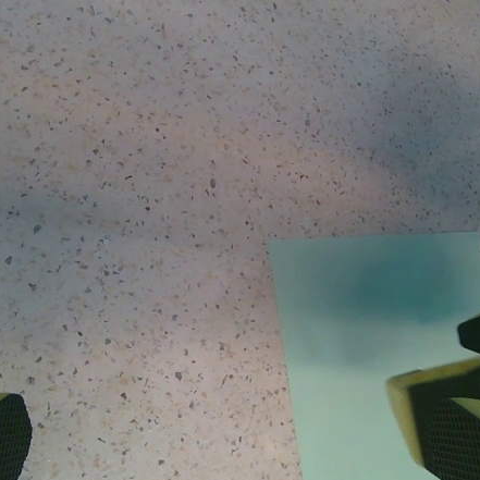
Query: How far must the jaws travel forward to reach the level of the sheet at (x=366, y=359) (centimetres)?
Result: 13.7 centimetres
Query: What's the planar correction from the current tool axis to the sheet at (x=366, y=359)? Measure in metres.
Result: right by 0.083 metres; down by 0.098 metres
